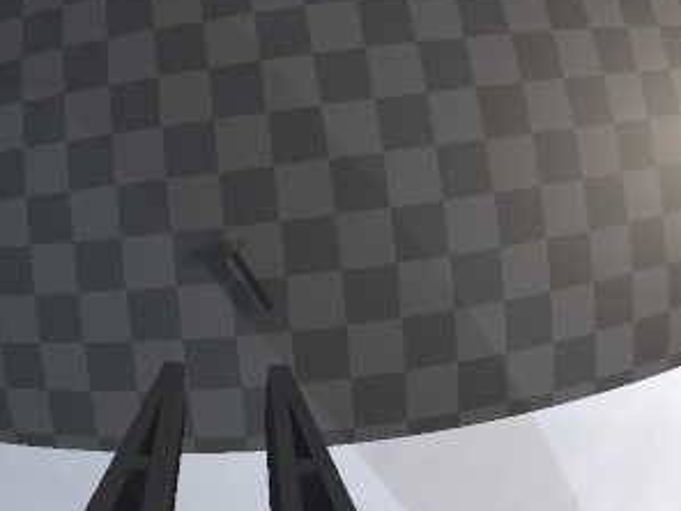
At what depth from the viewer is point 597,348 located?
0.235 meters

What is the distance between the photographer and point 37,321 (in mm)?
217

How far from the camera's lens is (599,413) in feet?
0.780

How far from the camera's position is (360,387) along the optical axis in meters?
0.228

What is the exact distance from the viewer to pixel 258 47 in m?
0.217

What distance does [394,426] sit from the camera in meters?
0.230

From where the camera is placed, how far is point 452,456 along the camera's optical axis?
0.233 metres

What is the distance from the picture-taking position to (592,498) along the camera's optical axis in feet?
0.789

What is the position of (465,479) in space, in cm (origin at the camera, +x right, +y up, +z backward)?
(6.4, -10.8, -23.4)

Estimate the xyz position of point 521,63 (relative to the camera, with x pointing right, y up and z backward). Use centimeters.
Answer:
(8.9, 8.5, -22.6)

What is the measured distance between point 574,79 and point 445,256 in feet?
0.351

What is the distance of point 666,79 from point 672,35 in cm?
2.7
